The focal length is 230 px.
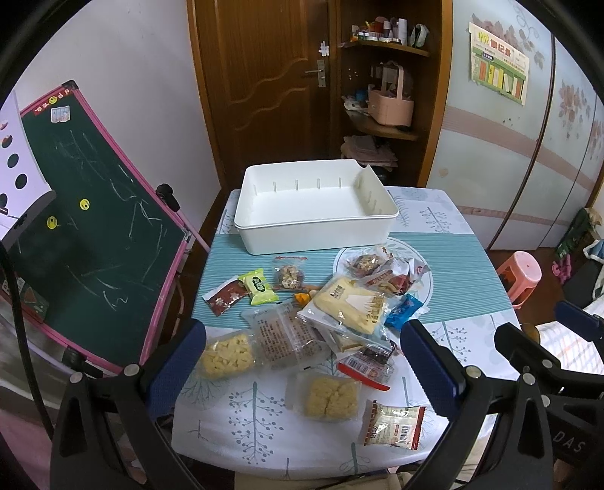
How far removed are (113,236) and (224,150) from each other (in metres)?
1.295

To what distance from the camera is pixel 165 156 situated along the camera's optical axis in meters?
0.946

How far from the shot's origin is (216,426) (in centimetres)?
25.2

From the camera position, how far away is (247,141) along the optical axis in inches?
57.68

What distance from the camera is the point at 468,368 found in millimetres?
63

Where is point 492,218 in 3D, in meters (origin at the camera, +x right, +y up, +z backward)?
(1.215, 0.234, -1.086)

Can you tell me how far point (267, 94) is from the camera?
1207 mm

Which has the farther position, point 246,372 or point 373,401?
point 246,372

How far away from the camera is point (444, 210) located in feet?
1.808

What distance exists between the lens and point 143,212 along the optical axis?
543mm

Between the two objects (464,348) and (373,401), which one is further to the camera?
(464,348)

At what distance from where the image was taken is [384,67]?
2.414ft

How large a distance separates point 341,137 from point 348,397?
1.525m

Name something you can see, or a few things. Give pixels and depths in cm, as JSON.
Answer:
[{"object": "empty white bin", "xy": [314, 211], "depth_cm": 56.0}, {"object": "overlapping snacks", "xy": [340, 305], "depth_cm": 31.1}]

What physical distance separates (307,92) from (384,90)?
490 millimetres

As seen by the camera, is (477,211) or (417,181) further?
(477,211)

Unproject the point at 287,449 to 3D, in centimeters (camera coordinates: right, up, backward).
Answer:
(-1.7, -26.3, -23.2)

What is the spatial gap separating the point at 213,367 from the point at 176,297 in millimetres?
971
